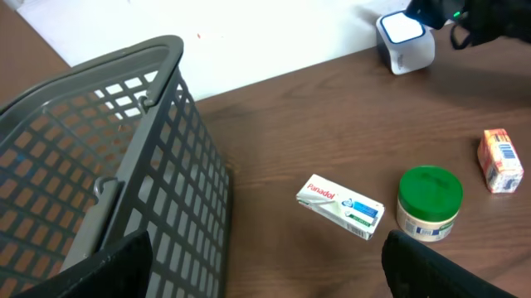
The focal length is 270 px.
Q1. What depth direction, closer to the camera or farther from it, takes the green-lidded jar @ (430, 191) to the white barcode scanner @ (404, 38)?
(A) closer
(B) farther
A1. (B)

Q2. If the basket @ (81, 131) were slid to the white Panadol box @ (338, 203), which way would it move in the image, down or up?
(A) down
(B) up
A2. (A)

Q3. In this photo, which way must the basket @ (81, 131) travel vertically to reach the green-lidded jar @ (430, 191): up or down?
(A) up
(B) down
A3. (B)

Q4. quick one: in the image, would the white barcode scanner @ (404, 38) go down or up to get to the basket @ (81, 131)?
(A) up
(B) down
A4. (B)

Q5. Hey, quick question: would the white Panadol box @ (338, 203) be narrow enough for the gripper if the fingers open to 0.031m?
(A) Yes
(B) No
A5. (B)

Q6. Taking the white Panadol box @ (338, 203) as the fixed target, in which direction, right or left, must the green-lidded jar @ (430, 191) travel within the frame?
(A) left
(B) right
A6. (A)

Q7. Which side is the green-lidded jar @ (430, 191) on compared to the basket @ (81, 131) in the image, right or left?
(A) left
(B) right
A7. (B)

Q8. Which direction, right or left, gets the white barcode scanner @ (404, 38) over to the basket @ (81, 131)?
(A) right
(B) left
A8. (B)

